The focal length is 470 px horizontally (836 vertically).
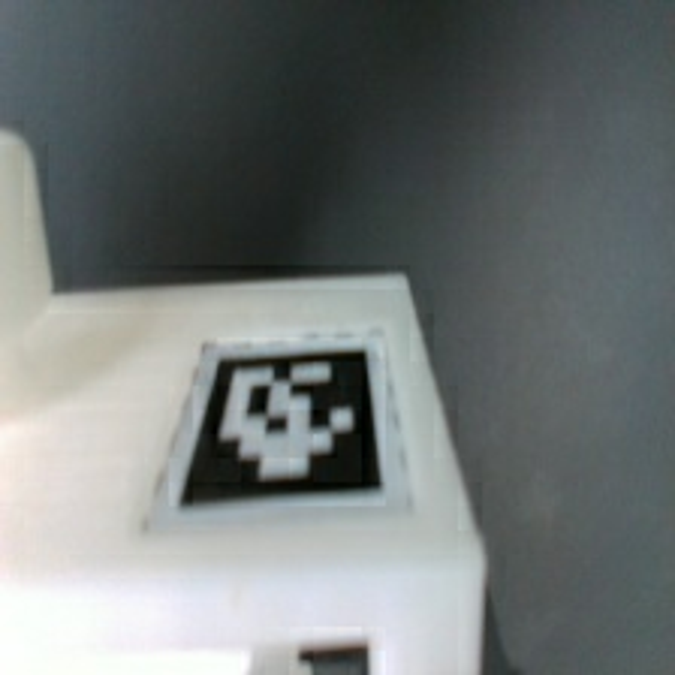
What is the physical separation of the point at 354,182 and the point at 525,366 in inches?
2.21

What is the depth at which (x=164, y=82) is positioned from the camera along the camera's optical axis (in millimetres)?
113

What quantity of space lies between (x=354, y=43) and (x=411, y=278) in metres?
0.04

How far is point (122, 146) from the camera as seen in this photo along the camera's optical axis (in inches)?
4.58

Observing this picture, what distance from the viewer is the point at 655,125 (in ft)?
0.39

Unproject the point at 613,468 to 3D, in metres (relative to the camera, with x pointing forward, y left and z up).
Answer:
(0.140, -0.079, -0.023)

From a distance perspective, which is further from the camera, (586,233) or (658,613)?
(658,613)

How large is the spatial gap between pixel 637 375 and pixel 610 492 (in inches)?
0.87

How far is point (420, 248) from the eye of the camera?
124mm

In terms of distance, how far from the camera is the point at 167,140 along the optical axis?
0.12 meters

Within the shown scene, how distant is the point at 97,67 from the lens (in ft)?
0.37

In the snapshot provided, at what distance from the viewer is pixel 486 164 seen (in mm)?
119

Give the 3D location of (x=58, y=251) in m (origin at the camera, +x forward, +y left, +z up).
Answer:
(0.122, 0.072, 0.012)

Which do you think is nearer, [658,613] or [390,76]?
[390,76]

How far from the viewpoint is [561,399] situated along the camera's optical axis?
0.442 ft

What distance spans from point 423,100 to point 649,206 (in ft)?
0.20

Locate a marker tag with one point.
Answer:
[287,423]
